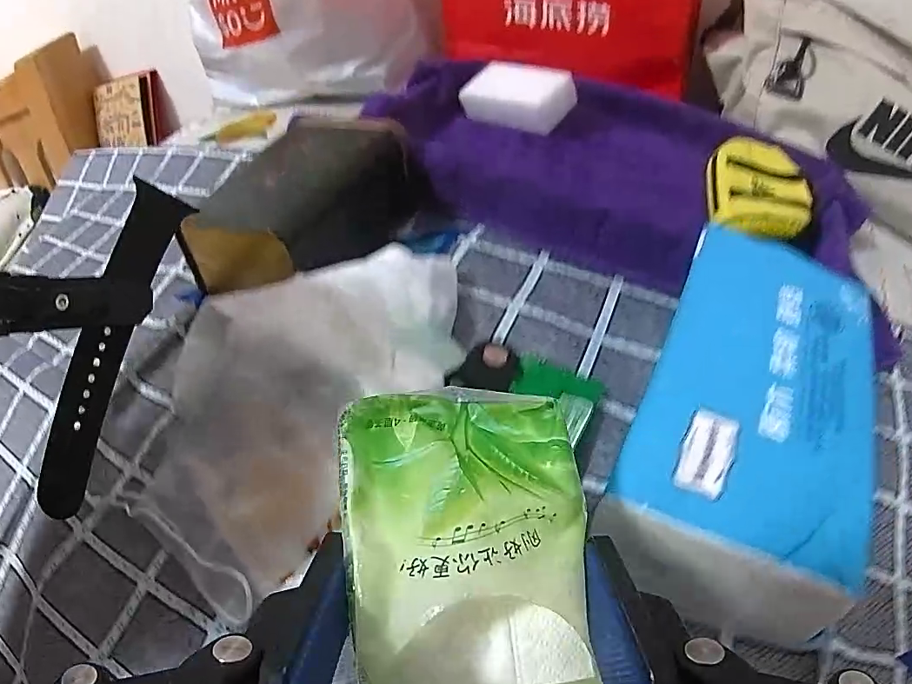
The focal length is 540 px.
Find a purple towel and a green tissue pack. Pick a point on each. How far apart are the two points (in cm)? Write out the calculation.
Purple towel: pixel (570, 202), depth ~ 26.0 cm
Green tissue pack: pixel (464, 515), depth ~ 10.8 cm
Gap in the image plane ~ 14.1 cm
Depth gap = 26.0 - 10.8 = 15.2 cm
Total distance = sqrt(gap in the image plane**2 + depth gap**2) = sqrt(14.1**2 + 15.2**2) = 20.7 cm
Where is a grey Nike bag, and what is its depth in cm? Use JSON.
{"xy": [846, 107], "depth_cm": 28.7}
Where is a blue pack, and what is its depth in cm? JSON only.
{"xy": [735, 511], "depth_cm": 13.2}
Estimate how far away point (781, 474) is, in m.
0.136
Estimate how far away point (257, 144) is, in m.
0.405
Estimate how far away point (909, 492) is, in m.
0.186
